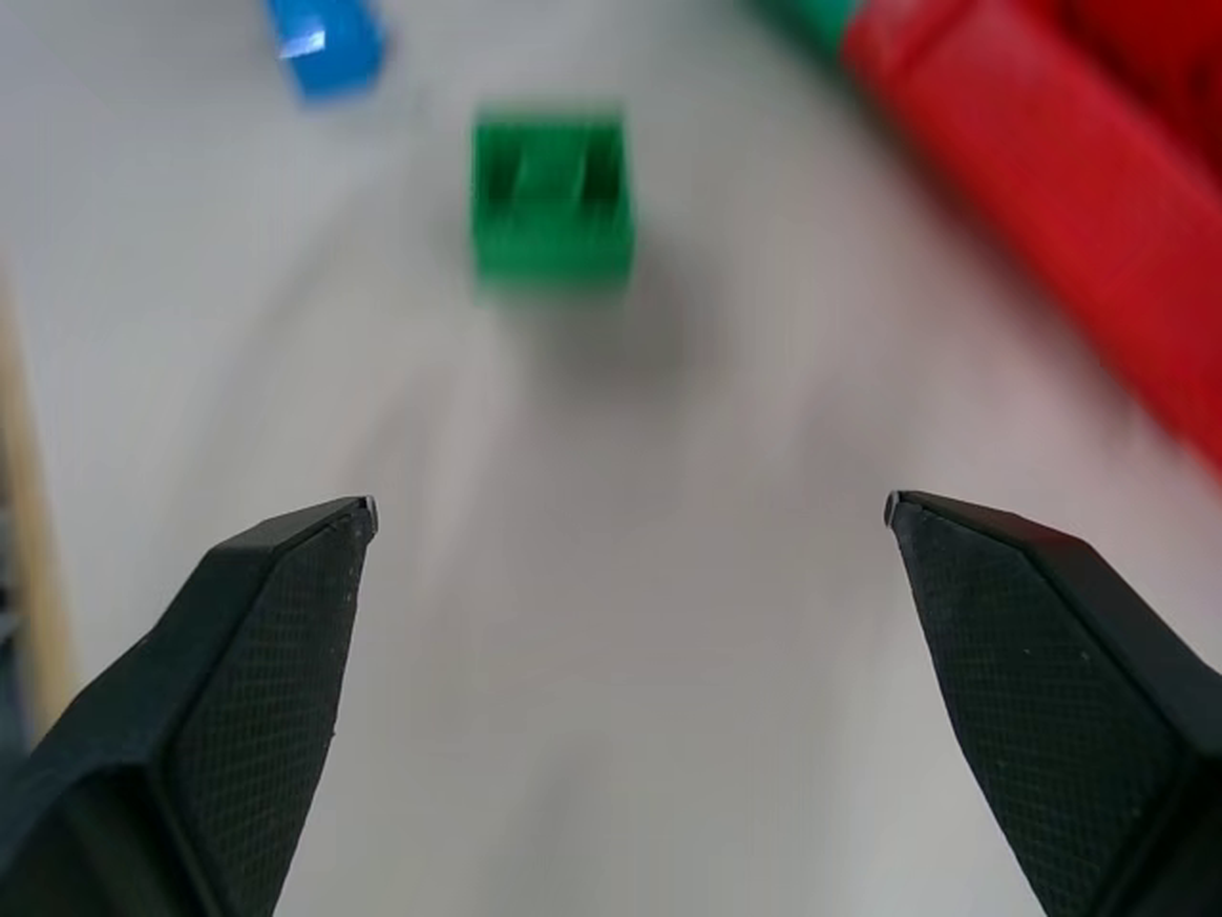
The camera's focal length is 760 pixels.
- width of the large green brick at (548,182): 3.2 cm
